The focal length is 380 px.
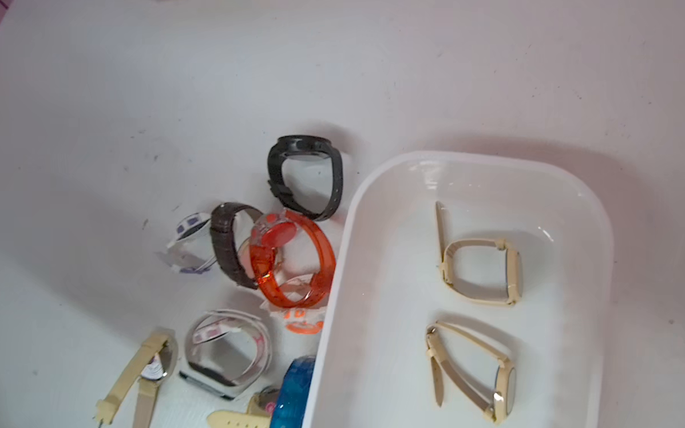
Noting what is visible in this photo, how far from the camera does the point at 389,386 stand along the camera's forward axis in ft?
0.92

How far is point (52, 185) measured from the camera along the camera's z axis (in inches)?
18.01

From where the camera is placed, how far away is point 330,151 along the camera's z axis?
1.057 feet

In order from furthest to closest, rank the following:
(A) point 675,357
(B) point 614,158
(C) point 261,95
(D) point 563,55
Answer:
(C) point 261,95 → (D) point 563,55 → (B) point 614,158 → (A) point 675,357

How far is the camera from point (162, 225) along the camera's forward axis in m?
0.40

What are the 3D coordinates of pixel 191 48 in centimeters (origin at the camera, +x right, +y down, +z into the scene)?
(-15.1, -15.7, 45.0)

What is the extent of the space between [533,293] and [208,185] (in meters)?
0.30

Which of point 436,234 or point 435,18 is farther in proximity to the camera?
point 435,18

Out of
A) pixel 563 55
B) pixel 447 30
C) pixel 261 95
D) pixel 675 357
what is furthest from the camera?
pixel 261 95

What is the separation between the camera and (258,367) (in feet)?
1.06

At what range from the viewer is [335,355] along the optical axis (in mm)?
250

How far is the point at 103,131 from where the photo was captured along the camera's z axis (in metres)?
0.46

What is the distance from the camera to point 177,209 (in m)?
0.40

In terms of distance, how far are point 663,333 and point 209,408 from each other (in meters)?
0.35

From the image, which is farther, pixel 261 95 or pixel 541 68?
pixel 261 95

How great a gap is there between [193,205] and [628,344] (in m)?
0.38

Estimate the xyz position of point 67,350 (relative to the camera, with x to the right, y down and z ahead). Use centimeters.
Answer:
(-25.2, 12.2, 39.1)

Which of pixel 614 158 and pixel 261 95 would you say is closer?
pixel 614 158

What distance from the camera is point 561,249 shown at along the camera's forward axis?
0.857 ft

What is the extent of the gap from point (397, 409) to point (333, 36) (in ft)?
1.05

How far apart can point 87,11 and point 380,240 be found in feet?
1.48

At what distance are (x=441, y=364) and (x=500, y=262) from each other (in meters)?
0.09

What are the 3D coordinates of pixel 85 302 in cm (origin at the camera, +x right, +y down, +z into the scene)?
(-23.9, 8.2, 40.0)
